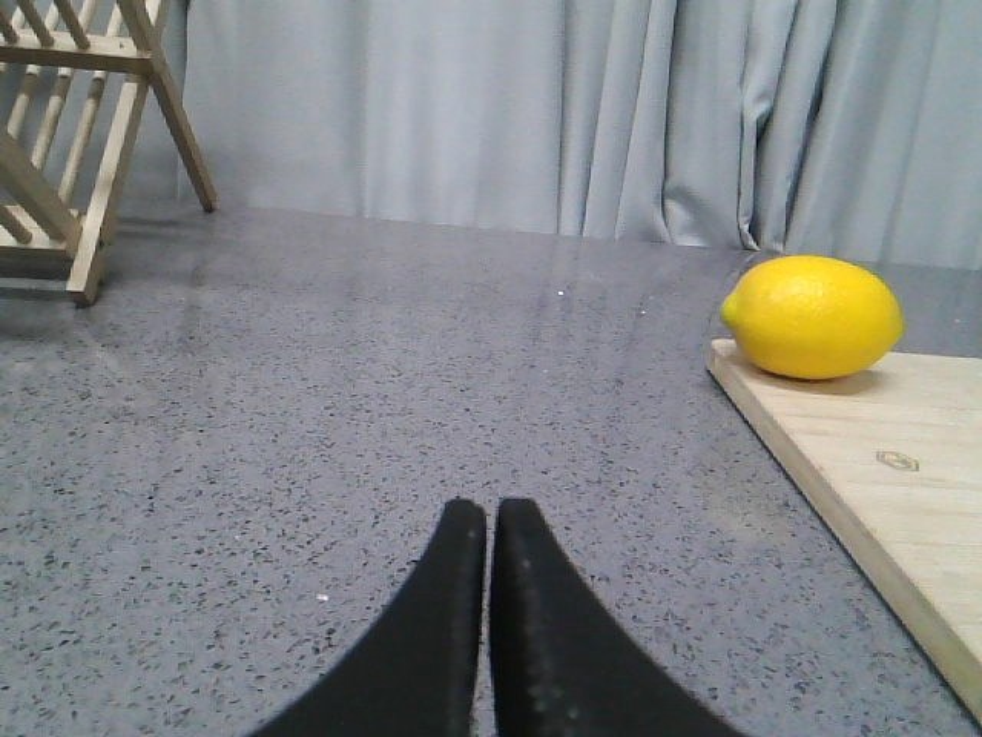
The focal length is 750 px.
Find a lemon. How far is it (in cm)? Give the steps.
Position in the image: (806, 315)
Edge pixels: (812, 255), (812, 378)
Apparent size = 378 - 255 = 123 px
Physical size ≈ 6.3 cm
Distance from the camera = focal length * physical size / apparent size = 750 * 6.3 / 123 = 38.4 cm
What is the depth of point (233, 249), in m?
0.614
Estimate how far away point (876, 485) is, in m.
0.308
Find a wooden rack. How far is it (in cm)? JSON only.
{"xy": [42, 229], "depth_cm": 43.7}
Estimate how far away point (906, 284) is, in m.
0.708
